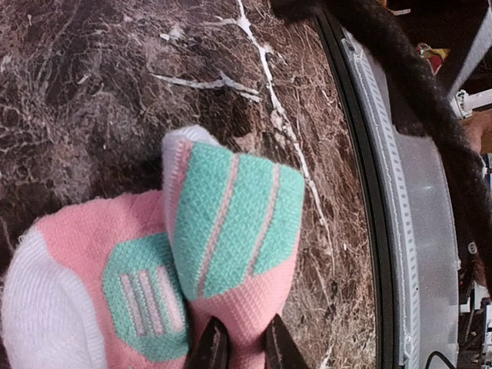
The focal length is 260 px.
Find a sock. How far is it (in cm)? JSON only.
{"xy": [233, 205], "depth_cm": 7.5}
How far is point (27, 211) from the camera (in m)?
0.07
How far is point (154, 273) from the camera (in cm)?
7.8
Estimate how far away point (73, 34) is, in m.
0.10
